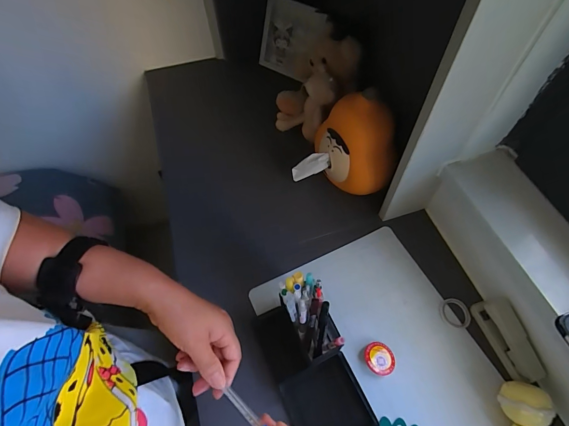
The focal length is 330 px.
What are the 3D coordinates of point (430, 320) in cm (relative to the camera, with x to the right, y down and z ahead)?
(24.4, 18.0, 54.2)

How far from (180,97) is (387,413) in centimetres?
92.1

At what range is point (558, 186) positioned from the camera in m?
0.474

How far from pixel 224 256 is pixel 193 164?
68.4 centimetres

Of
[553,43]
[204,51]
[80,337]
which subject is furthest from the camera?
[204,51]

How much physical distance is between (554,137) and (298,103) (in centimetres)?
48.4

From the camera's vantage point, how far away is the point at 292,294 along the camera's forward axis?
437mm

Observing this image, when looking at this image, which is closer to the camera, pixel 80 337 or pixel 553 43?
pixel 80 337

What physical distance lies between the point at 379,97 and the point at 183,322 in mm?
459

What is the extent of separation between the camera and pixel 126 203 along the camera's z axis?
49.77 inches

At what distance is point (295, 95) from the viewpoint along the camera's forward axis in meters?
0.766

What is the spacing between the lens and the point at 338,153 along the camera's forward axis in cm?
61.0

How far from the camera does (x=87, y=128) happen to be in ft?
3.452

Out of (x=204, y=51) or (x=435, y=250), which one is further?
(x=204, y=51)

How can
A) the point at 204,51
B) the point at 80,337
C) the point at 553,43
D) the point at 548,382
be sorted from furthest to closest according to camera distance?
1. the point at 204,51
2. the point at 548,382
3. the point at 553,43
4. the point at 80,337

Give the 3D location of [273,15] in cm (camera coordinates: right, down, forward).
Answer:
(-2.6, -49.4, 80.9)

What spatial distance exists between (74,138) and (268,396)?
100.6 centimetres

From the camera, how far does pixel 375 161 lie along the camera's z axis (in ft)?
1.990

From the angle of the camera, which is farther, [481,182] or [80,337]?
[481,182]

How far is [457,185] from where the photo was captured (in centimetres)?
52.4

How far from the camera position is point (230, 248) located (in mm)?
640

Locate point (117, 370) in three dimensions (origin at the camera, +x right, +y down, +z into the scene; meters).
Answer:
(-0.180, 0.170, 0.353)

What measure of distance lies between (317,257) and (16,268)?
43.0 centimetres
